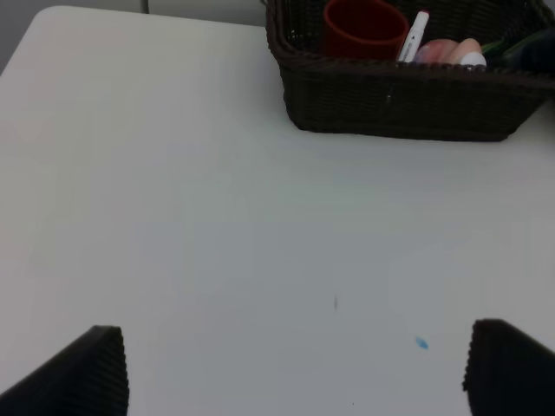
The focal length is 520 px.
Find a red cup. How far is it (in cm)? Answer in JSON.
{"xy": [365, 29], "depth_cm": 57.1}
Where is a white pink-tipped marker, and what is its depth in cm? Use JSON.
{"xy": [414, 35], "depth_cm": 54.5}
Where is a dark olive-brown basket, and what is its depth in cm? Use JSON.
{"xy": [407, 100], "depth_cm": 50.3}
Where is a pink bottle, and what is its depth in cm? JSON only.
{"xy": [448, 51], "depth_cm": 56.1}
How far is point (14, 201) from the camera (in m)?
0.46
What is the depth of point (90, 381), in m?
0.10
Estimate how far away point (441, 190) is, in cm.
52.5
